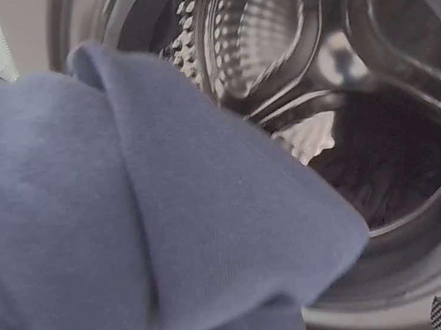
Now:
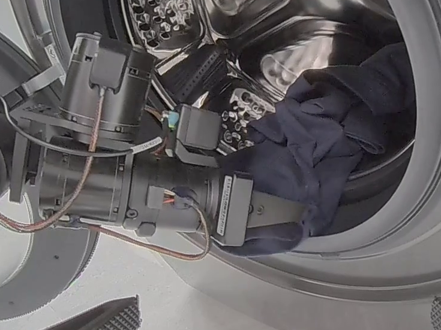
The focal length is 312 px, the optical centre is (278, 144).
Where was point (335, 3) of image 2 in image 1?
[342, 79]
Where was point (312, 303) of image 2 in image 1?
out of view
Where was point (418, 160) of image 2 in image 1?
out of view
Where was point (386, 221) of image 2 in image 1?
out of view
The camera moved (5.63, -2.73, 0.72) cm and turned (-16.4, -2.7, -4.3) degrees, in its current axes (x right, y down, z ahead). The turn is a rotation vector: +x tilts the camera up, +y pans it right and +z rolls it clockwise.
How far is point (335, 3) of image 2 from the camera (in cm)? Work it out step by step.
In image 1: (342, 79)
Lens distortion: too large to triangulate
Estimated depth ≈ 39.6 cm
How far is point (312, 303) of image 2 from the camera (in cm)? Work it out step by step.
In image 1: out of view, so can't triangulate
Estimated depth ≈ 33.3 cm
